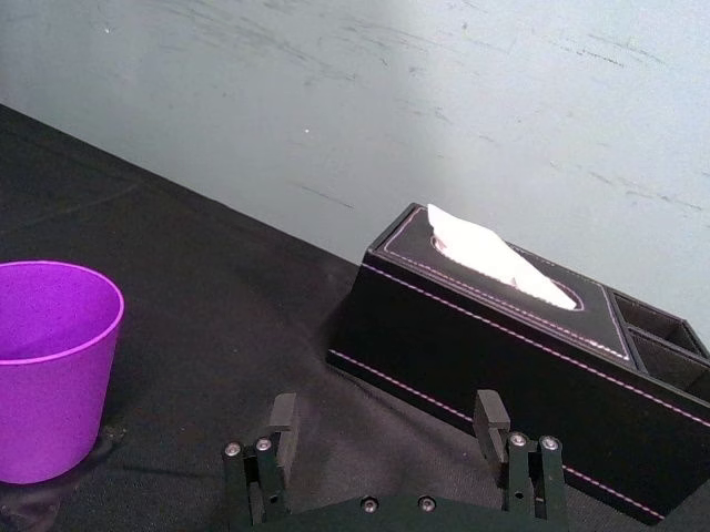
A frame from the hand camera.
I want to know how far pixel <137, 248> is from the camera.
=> 359 mm
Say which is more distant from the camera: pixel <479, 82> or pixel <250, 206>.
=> Pixel <250, 206>
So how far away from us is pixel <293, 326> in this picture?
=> 337 mm
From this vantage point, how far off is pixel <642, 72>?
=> 522 mm
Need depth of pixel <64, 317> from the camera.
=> 208 mm
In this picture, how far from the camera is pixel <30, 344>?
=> 209 mm
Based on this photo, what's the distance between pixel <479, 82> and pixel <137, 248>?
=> 475 mm
